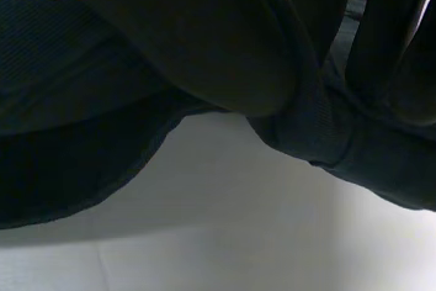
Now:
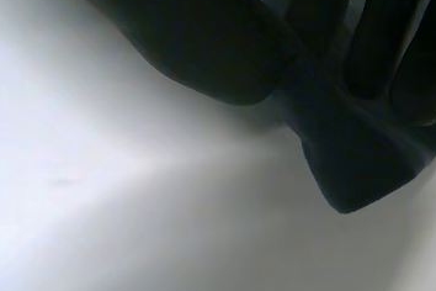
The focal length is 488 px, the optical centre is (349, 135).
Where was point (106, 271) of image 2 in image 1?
out of view
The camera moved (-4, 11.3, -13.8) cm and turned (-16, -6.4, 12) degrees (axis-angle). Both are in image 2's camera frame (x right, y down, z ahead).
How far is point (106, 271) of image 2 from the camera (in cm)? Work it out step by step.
Match in image 1: out of view, so can't triangulate
Depth by eye ≈ 19.2 cm
